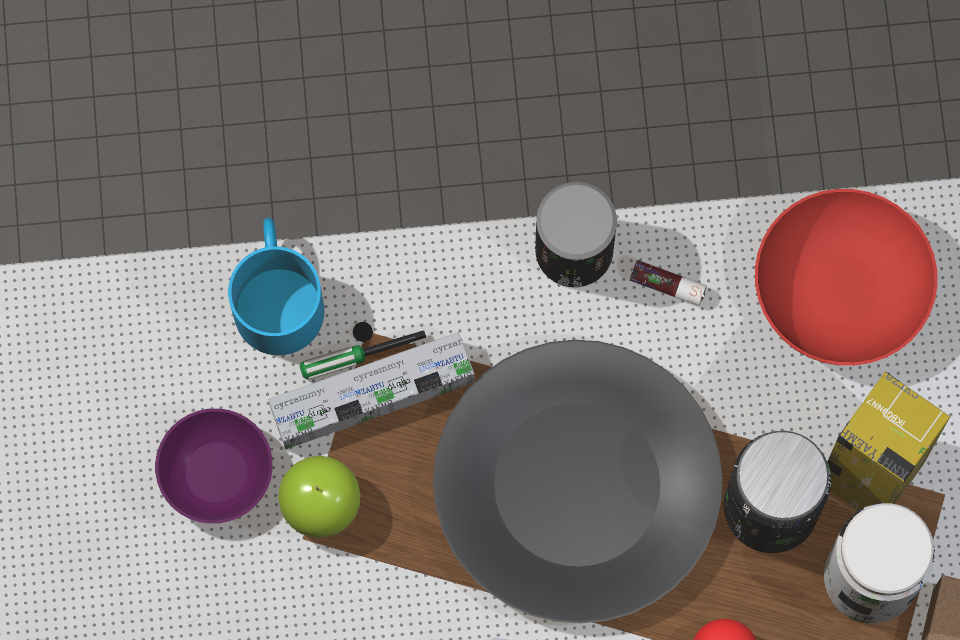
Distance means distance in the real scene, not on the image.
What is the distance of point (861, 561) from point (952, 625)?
0.413 feet

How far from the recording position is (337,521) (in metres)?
3.307

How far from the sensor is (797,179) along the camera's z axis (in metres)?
4.298

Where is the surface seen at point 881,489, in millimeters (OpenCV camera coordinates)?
(359, 152, 3236)

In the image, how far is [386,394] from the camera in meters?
3.353

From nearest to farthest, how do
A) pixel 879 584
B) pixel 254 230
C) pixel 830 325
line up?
1. pixel 879 584
2. pixel 830 325
3. pixel 254 230

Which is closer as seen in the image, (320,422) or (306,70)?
(320,422)

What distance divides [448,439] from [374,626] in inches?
7.33

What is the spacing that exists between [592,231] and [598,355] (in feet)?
0.429

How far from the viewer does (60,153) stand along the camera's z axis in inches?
169.65

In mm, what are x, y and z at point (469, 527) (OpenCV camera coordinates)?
(-10, 192, 3345)

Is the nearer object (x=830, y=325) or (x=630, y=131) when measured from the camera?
(x=830, y=325)

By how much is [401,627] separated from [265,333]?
0.299 metres

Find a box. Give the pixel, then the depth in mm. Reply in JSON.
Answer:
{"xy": [884, 444], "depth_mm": 3169}

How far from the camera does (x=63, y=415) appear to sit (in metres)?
3.389

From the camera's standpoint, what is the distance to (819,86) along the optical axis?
432.6 centimetres

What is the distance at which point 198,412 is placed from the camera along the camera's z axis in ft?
11.006

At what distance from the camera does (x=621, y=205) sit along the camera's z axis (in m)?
4.291
